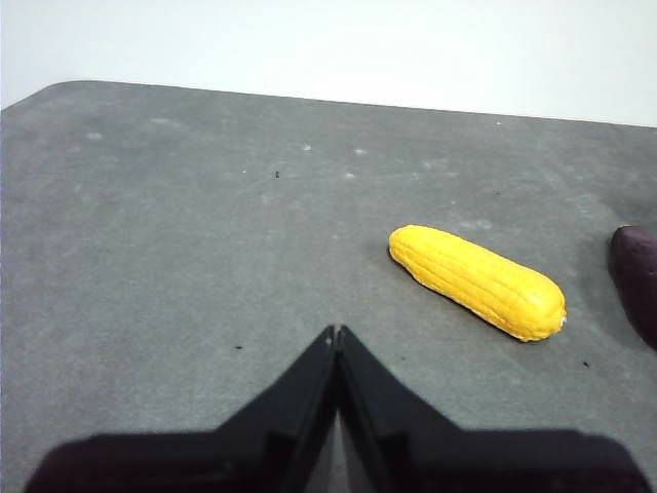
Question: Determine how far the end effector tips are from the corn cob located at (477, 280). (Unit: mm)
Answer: Roughly 200 millimetres

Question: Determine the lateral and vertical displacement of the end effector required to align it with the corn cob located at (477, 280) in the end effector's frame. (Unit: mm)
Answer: Right 94 millimetres; down 58 millimetres

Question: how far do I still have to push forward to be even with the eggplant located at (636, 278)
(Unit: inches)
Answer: Roughly 7.9 inches

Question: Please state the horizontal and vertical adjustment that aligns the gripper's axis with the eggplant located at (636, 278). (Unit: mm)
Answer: Right 221 millimetres; down 71 millimetres

